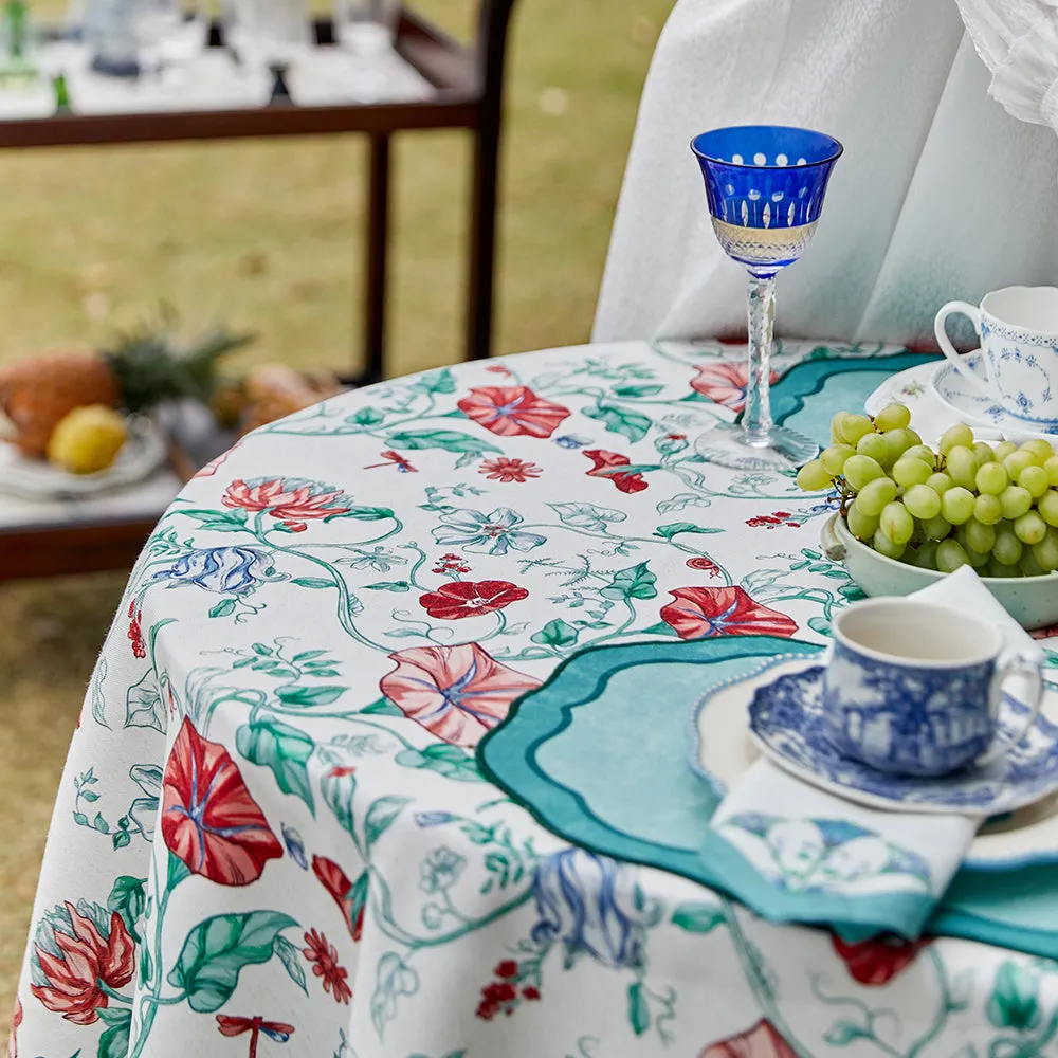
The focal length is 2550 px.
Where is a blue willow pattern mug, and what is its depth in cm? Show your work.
Pixel: (920, 687)
Edges: (825, 672), (1039, 704)
Size in pixels = √((1039 - 825)² + (704 - 672)²) = 216 px
Physical size ≈ 9.9 cm
Depth = focal length · physical size / size in pixels = 2550 · 9.9 / 216 = 116.9 cm
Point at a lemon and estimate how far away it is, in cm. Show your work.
Pixel: (87, 439)
Edges: (49, 459), (124, 419)
Size in pixels = √((124 - 49)² + (459 - 419)²) = 85 px
Physical size ≈ 8.5 cm
Depth = focal length · physical size / size in pixels = 2550 · 8.5 / 85 = 255.0 cm
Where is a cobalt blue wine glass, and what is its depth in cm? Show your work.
Pixel: (764, 245)
Edges: (754, 468), (767, 125)
Size in pixels = √((767 - 754)² + (468 - 125)²) = 343 px
Physical size ≈ 20.1 cm
Depth = focal length · physical size / size in pixels = 2550 · 20.1 / 343 = 149.4 cm
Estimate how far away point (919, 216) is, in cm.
170.9
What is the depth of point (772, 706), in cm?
122.2
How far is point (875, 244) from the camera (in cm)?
174.4
